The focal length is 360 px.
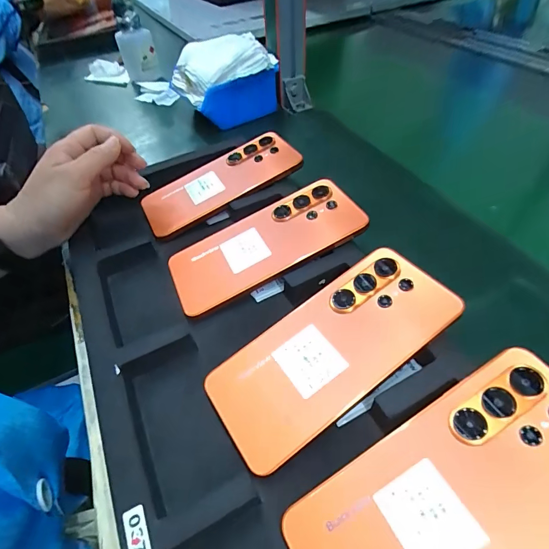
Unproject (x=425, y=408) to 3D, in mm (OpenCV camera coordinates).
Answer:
(85, 75, 205)

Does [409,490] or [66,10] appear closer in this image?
[409,490]

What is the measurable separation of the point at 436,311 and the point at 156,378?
198mm

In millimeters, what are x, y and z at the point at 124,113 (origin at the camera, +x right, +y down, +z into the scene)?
(-292, -314, 707)

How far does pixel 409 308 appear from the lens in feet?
0.803

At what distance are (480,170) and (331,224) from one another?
110.3 cm

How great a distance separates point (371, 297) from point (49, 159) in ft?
0.966

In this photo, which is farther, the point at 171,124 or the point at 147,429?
the point at 171,124

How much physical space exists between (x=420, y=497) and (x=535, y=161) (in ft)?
4.346

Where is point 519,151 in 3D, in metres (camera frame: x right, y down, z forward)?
(0.763, -0.383, 1.131)

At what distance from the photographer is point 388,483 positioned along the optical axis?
187mm

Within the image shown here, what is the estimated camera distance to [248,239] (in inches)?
12.64

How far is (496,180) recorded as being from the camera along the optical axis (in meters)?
1.215

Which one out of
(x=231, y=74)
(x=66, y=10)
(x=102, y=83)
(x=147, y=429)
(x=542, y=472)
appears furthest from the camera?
(x=66, y=10)

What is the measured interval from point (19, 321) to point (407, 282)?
52.8 cm

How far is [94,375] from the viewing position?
0.810ft

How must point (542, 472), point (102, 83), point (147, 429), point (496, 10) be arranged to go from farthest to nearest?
point (496, 10) → point (102, 83) → point (147, 429) → point (542, 472)

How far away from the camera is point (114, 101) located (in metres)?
0.742

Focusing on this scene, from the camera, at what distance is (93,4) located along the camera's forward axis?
1.152 meters

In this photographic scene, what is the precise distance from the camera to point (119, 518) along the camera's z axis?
188 mm

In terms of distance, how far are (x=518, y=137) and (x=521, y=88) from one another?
0.616 ft

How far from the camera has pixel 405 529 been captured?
0.577 feet

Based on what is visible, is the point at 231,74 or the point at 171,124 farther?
the point at 171,124
